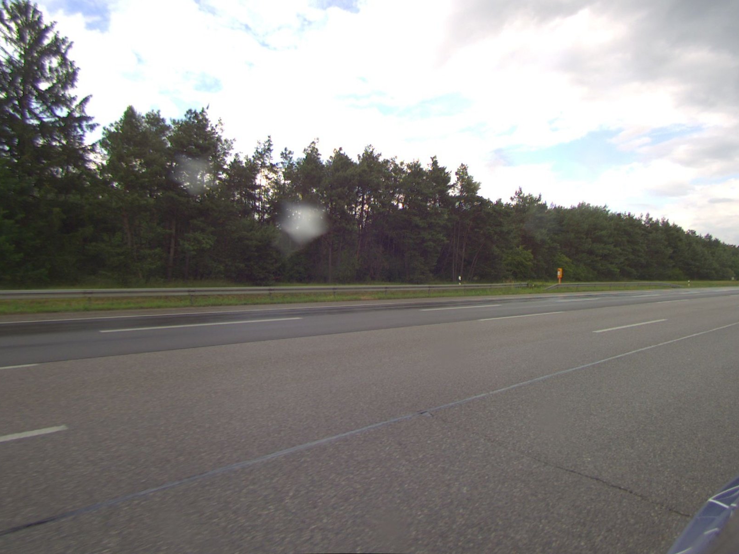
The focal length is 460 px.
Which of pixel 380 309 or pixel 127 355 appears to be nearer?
pixel 127 355

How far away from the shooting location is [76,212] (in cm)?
2696

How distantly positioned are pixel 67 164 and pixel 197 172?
26.1 ft

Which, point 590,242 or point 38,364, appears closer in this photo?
point 38,364

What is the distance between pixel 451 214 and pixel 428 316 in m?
37.5

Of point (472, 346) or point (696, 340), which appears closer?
point (472, 346)

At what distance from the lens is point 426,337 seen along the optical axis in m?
10.7

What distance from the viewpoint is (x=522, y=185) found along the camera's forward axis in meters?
74.7

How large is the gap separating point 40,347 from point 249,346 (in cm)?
391

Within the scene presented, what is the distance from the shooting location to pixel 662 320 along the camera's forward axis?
15.2 metres

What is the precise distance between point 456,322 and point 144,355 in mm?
8789

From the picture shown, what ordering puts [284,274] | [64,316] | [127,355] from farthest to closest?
[284,274] → [64,316] → [127,355]

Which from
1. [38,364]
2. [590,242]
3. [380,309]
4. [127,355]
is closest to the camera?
[38,364]

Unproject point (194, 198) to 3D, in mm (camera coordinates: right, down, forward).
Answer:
(-12319, -5314, 31827)

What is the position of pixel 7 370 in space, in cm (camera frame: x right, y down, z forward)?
(-536, 133, 663)

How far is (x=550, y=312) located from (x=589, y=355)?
9.73 metres

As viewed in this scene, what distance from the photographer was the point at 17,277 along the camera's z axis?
27.7 meters

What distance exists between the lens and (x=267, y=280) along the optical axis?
34544mm

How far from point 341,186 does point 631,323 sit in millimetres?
27998

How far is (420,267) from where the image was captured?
4625 cm

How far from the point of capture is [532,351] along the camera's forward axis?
8.90 m

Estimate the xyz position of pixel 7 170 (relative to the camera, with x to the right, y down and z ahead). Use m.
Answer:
(-18.52, -5.24, 22.76)

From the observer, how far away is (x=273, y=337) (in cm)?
1022
